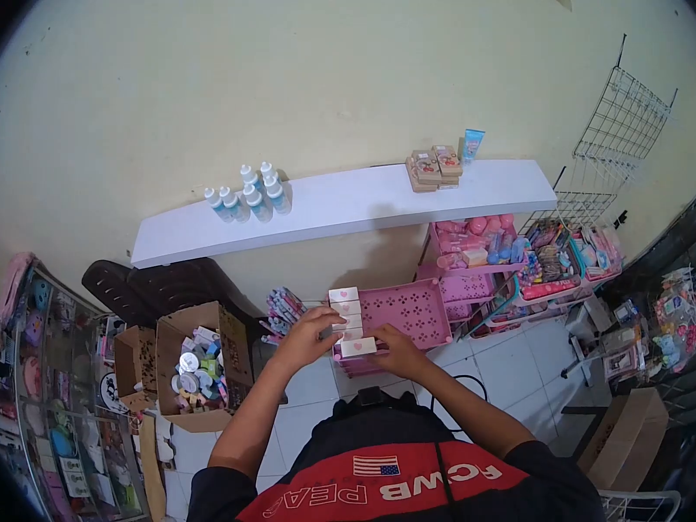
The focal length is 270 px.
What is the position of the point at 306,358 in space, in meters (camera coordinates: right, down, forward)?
(-0.075, 0.174, 0.452)

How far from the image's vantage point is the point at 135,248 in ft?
1.996

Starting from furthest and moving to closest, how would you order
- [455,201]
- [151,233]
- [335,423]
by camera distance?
[151,233] > [455,201] > [335,423]

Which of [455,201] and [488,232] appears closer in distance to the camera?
[455,201]

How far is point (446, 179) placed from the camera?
0.531 meters

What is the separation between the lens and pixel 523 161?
606 mm

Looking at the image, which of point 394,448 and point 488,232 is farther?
point 488,232

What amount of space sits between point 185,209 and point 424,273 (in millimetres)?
855

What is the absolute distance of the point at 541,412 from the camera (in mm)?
1096

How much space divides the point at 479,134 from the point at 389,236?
466 mm

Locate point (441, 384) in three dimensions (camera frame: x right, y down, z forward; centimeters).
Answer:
(16.8, 22.5, 43.1)

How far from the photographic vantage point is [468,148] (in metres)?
0.513

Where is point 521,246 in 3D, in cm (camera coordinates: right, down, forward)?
(50.3, -3.9, 66.3)

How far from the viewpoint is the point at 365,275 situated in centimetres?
110.3

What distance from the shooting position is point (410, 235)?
0.878 meters

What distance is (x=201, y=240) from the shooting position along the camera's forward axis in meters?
0.570

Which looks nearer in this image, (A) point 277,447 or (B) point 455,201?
(B) point 455,201

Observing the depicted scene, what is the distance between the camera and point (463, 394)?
406 mm

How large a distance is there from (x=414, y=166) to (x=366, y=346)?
390 millimetres

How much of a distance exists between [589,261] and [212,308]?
1.659 meters

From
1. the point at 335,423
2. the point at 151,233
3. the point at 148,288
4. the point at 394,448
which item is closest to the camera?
the point at 394,448

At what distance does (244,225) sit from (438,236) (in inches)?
21.09

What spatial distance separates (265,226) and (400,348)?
381 millimetres
